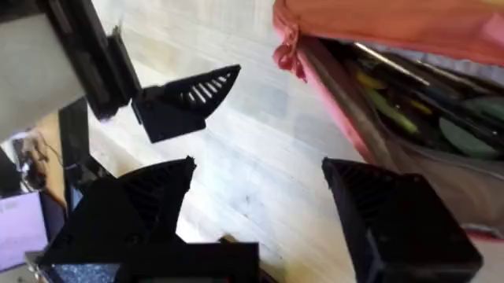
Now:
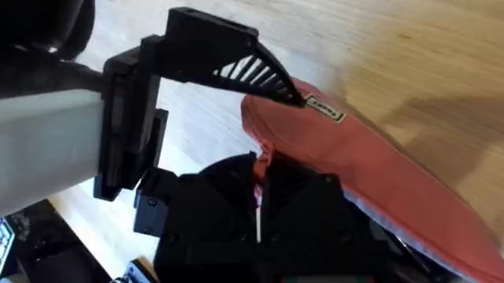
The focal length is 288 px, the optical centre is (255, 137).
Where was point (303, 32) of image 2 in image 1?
out of view
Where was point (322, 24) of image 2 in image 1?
out of view
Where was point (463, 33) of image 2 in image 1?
out of view
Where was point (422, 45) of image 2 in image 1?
out of view
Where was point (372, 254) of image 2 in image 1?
on the gripper
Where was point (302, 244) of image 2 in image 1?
on the gripper
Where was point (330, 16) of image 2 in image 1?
out of view
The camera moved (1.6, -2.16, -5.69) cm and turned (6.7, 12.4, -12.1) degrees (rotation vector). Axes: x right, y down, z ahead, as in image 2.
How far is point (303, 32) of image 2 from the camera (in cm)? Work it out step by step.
In image 1: out of view, so can't triangulate
Depth by eye: about 32.0 cm
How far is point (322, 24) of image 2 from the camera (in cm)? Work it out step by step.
In image 1: out of view, so can't triangulate
Depth by eye: about 30.9 cm
